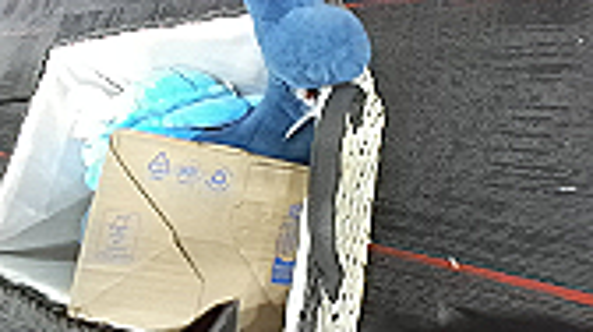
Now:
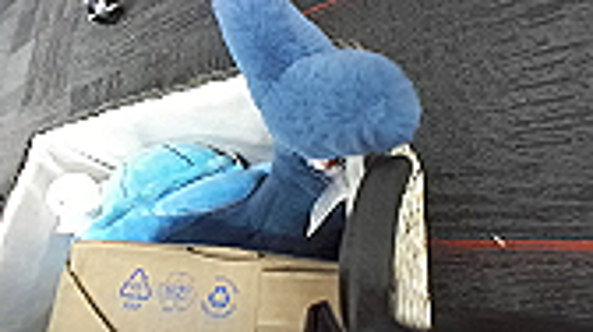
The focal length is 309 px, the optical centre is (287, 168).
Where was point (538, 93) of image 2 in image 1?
[520, 142]
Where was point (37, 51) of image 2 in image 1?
out of view
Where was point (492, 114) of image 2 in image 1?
[476, 150]
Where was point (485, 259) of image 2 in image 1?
[437, 277]
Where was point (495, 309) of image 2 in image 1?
[435, 321]
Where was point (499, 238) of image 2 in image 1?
[454, 259]
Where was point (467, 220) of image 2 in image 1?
[431, 239]
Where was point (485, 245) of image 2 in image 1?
[441, 263]
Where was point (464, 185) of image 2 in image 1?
[436, 207]
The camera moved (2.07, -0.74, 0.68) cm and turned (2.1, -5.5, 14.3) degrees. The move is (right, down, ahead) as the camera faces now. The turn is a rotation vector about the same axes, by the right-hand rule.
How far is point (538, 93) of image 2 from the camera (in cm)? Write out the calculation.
Same point in image 1: (520, 142)
Lens distortion: small
Without the rotation = (520, 142) rotated by (-2.1, 5.5, -14.3) degrees = (555, 87)
Shift in x = 555 − 538 = 17 px
Pixels from centre = 555 − 287 = 268 px
Depth = (focal length × move right − pixels from centre × move ahead) / shift = (309 × 2.07 − 268 × 0.68) / 17 = (639.63 − 182.24) / 17 = 457.39 / 17 = 26.9 cm
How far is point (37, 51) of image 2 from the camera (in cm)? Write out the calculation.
Same point in image 1: out of view, so can't triangulate
Depth by eye ≈ 100.3 cm
